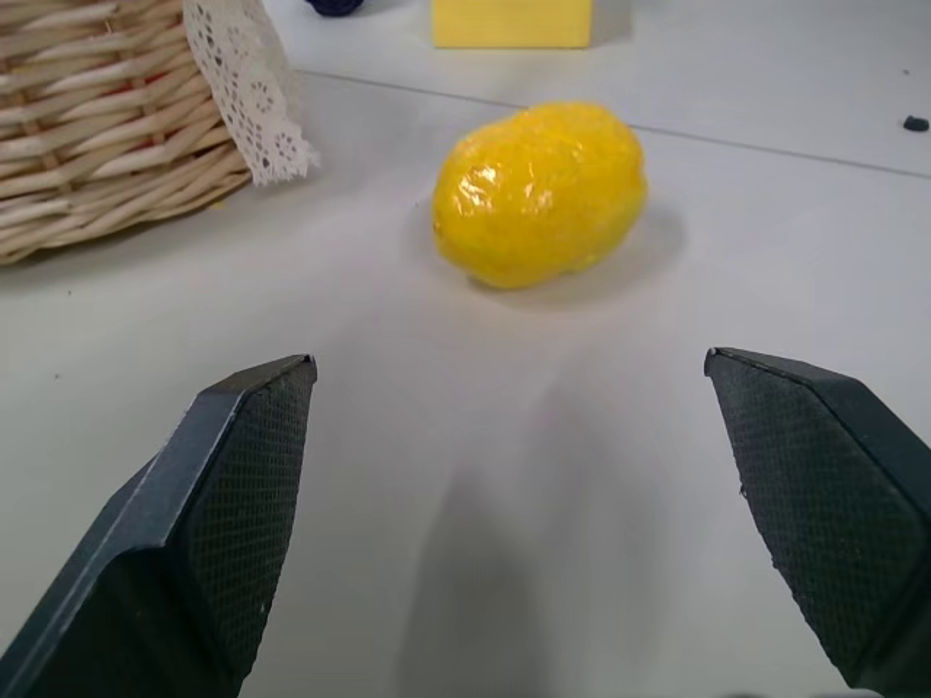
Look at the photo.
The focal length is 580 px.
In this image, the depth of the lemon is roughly 16.4 centimetres.
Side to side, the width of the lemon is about 6.9 centimetres.
